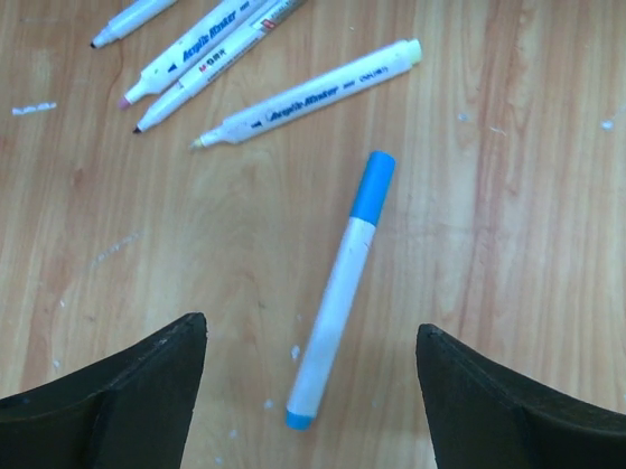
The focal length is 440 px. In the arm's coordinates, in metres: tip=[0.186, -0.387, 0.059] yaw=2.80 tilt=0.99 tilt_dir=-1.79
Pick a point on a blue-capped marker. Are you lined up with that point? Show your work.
Blue-capped marker: pixel (308, 391)
Where the gripper would land if it went straight down: (327, 325)
Error right in the picture ~ -0.008 m
Error up in the picture ~ -0.027 m
Picture right, in the arm's axes = (cos(yaw), sin(yaw)) = (cos(2.80), sin(2.80)) = (-0.942, 0.335)
Picture up, in the arm's axes = (-sin(yaw), cos(yaw)) = (-0.335, -0.942)
Move = error right * picture right + error up * picture up = -0.008 * (-0.942, 0.335) + (-0.027) * (-0.335, -0.942) = (0.017, 0.023) m
Goal = tip + move = (0.186, -0.387) + (0.017, 0.023) = (0.203, -0.364) m
Length of the move = sqrt(0.017**2 + 0.023**2) = 0.029 m
Lined up (within 0.02 m)? 0.029 >= 0.02, so no
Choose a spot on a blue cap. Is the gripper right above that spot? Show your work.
Blue cap: pixel (370, 198)
Where the gripper would land if it went straight down: (327, 325)
Error right in the picture ~ 0.018 m
Error up in the picture ~ 0.055 m
Picture right, in the arm's axes = (cos(yaw), sin(yaw)) = (cos(2.80), sin(2.80)) = (-0.942, 0.335)
Picture up, in the arm's axes = (-sin(yaw), cos(yaw)) = (-0.335, -0.942)
Move = error right * picture right + error up * picture up = 0.018 * (-0.942, 0.335) + 0.055 * (-0.335, -0.942) = (-0.035, -0.046) m
Goal = tip + move = (0.186, -0.387) + (-0.035, -0.046) = (0.151, -0.433) m
Length of the move = sqrt((-0.035)**2 + (-0.046)**2) = 0.058 m
Lined up (within 0.02 m)? 0.058 >= 0.02, so no
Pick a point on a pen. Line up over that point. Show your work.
Pen: pixel (392, 61)
Where the gripper would land if it went straight down: (327, 325)
Error right in the picture ~ 0.027 m
Error up in the picture ~ 0.116 m
Picture right, in the arm's axes = (cos(yaw), sin(yaw)) = (cos(2.80), sin(2.80)) = (-0.942, 0.335)
Picture up, in the arm's axes = (-sin(yaw), cos(yaw)) = (-0.335, -0.942)
Move = error right * picture right + error up * picture up = 0.027 * (-0.942, 0.335) + 0.116 * (-0.335, -0.942) = (-0.064, -0.100) m
Goal = tip + move = (0.186, -0.387) + (-0.064, -0.100) = (0.122, -0.487) m
Length of the move = sqrt((-0.064)**2 + (-0.100)**2) = 0.119 m
Lined up to begin with (within 0.02 m)? 0.119 >= 0.02, so no
